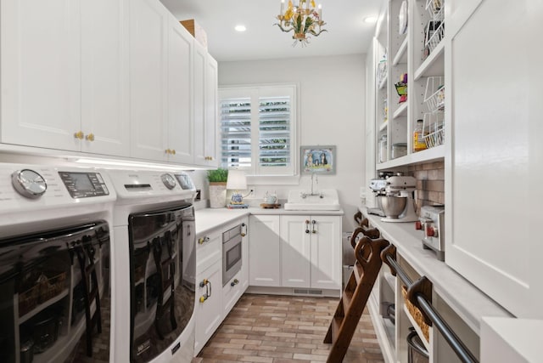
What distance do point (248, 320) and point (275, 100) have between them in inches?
103

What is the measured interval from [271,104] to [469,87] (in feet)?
11.3

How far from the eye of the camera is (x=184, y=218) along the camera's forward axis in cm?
166

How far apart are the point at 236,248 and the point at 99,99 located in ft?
6.13

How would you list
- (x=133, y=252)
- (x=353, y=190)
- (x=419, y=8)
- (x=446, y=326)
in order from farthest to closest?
(x=353, y=190) > (x=419, y=8) > (x=133, y=252) > (x=446, y=326)

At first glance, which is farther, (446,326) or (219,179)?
(219,179)

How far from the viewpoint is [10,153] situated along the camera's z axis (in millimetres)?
1546

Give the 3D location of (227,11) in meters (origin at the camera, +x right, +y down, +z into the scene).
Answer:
(-0.40, -1.55, 3.10)

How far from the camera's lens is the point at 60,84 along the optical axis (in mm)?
1450

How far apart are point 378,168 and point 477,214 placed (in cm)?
224

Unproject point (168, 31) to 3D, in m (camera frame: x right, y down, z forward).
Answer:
(-0.73, -1.06, 2.41)

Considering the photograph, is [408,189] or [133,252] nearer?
[133,252]

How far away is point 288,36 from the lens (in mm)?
3660

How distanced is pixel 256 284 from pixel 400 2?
2.94 metres

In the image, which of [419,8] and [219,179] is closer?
[419,8]

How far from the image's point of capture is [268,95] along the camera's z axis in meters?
4.30

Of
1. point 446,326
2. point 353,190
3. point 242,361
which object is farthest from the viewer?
point 353,190

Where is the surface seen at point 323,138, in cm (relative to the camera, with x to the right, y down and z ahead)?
(65, -54, 425)

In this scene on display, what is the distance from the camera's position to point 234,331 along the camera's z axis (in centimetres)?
277

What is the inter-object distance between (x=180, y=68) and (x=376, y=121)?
1.92 meters

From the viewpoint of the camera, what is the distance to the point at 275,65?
14.2 feet

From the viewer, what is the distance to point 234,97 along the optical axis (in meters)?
4.36

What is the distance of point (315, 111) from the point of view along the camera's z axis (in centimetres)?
425
